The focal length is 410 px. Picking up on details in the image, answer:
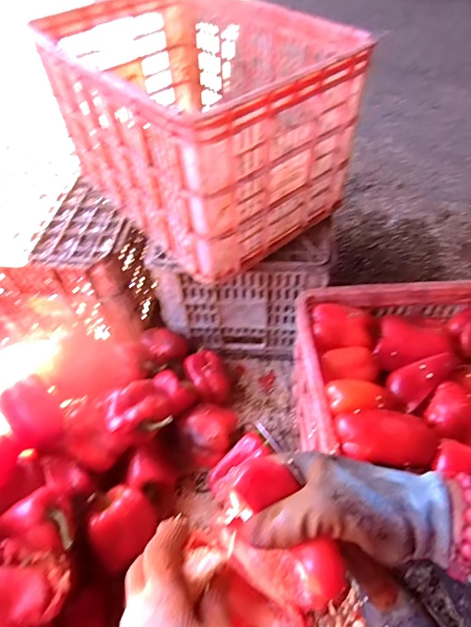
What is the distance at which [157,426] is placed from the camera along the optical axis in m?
0.701

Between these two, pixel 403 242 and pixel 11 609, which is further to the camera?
pixel 403 242

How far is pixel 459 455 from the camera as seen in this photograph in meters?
0.515

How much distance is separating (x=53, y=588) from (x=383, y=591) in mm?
422

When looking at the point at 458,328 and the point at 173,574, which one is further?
the point at 458,328

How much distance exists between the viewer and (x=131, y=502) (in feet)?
2.185

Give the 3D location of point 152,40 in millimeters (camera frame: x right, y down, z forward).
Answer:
(-181, -595, 882)

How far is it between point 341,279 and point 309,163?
0.484m

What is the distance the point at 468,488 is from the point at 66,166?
0.984 meters

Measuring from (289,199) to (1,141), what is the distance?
86.3 cm

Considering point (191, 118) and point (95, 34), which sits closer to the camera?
point (191, 118)

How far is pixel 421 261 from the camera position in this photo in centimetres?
112.8

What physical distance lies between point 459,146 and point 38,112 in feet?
4.662

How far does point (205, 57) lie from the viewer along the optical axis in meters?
0.896

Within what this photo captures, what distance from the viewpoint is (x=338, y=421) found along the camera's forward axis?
1.732 ft

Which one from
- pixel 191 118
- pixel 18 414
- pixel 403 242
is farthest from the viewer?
pixel 403 242

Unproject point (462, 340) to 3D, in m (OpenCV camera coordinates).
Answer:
(0.360, 0.042, 0.656)

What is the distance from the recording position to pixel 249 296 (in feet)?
2.592

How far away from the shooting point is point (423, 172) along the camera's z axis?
4.612ft

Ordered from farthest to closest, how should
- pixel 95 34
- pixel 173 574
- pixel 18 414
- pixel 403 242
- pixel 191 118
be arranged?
1. pixel 403 242
2. pixel 95 34
3. pixel 18 414
4. pixel 191 118
5. pixel 173 574

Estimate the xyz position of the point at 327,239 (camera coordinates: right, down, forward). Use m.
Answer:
(0.171, -0.139, 0.765)

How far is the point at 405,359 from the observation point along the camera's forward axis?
24.55 inches

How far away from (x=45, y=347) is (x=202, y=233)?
0.413 metres
